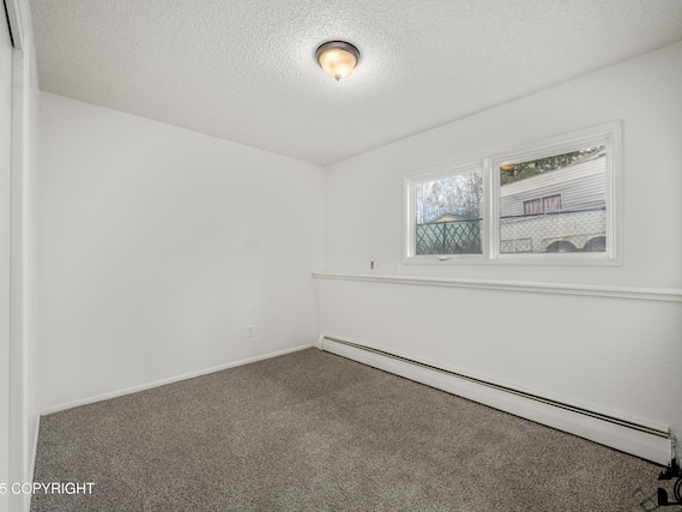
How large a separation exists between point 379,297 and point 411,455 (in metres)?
1.78

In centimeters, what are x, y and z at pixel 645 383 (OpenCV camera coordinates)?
(183, 76, 192)

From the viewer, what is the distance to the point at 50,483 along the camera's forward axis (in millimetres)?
1720

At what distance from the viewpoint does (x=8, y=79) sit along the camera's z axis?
4.19 feet

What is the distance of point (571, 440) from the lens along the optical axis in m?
2.03

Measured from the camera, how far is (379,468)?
1.78 meters

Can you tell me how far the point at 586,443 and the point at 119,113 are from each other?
4.25 m

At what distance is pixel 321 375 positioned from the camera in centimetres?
318

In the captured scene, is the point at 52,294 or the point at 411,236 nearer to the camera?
the point at 52,294

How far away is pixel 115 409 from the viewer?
8.25 ft

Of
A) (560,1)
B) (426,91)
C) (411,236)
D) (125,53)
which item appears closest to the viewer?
(560,1)

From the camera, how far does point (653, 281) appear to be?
193cm

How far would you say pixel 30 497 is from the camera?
1605 mm

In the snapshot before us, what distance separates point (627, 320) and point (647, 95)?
1393mm

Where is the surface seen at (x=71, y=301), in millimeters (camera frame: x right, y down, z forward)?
(-2115, 357, 2588)

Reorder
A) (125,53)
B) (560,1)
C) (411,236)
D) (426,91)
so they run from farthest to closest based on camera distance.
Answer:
(411,236), (426,91), (125,53), (560,1)

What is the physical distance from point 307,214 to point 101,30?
2.62 m

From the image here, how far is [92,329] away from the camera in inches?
106

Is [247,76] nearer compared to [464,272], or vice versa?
[247,76]

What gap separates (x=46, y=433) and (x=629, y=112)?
4322 mm

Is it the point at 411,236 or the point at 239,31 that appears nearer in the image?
the point at 239,31

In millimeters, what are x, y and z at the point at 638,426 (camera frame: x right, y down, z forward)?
(1756, 1004, 1888)

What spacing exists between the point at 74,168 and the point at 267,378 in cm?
239
